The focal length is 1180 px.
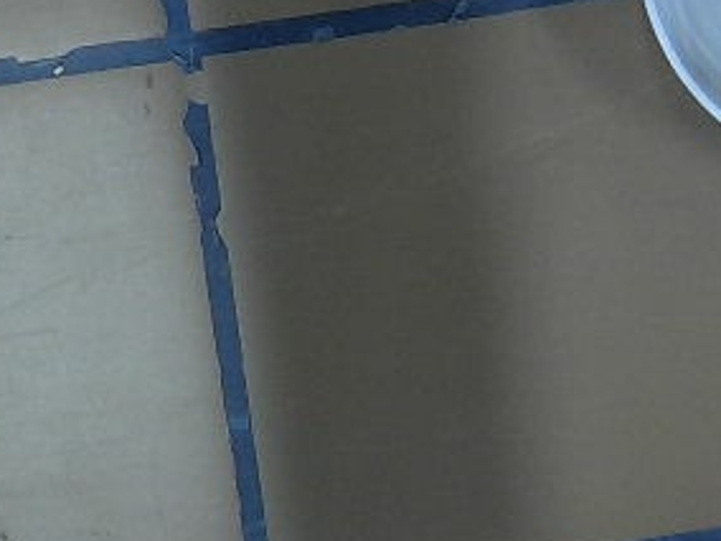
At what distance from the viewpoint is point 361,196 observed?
46.4 centimetres

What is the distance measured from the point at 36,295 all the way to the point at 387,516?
174mm

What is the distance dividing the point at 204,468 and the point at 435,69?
0.618 ft

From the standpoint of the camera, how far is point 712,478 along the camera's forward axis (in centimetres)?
52.6

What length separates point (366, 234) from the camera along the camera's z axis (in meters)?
0.470

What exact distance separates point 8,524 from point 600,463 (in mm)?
248

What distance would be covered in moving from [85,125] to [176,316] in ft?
0.280

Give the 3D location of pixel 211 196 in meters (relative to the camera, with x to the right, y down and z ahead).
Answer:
(-0.058, -0.028, 0.456)

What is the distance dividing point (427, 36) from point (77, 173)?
0.144 m

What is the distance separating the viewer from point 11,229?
0.448m

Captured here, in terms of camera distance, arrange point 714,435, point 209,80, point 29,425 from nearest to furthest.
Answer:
point 209,80
point 29,425
point 714,435

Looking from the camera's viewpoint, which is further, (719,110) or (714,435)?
(714,435)

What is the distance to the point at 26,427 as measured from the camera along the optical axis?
0.476 metres

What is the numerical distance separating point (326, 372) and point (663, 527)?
0.162 m

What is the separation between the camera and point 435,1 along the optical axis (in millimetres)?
444

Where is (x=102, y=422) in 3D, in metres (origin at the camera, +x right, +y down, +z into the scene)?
(-0.105, 0.062, 0.480)

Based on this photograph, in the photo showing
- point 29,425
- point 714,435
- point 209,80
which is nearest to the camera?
point 209,80

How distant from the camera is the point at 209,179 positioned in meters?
0.453

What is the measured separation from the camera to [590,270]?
0.488 metres

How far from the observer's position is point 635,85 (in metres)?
0.466

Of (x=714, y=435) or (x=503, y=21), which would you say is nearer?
(x=503, y=21)

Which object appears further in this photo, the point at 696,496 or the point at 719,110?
the point at 696,496

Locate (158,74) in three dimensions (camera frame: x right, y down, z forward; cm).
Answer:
(-7.6, -7.4, 43.7)
